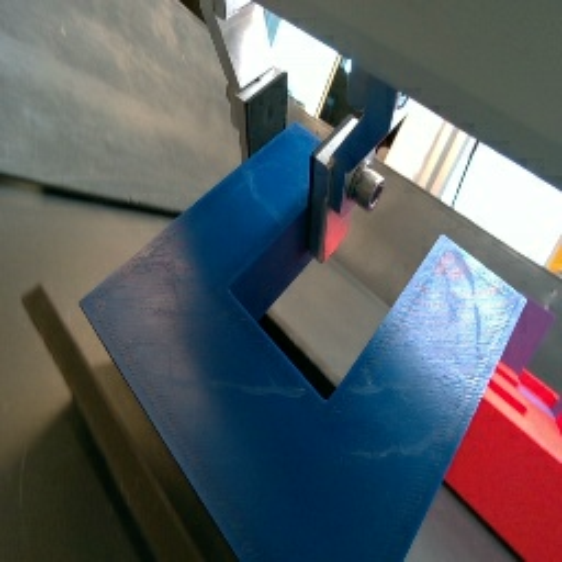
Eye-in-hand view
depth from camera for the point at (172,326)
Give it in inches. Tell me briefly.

The camera is 3.8 inches from the point at (172,326).

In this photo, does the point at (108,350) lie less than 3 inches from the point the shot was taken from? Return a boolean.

False

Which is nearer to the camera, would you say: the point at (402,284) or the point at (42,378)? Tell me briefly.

The point at (42,378), I think.

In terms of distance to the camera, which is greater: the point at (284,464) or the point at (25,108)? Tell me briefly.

The point at (25,108).

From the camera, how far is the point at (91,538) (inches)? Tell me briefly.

About 4.0 inches.

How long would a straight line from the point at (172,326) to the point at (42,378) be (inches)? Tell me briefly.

Estimated: 2.9 inches.

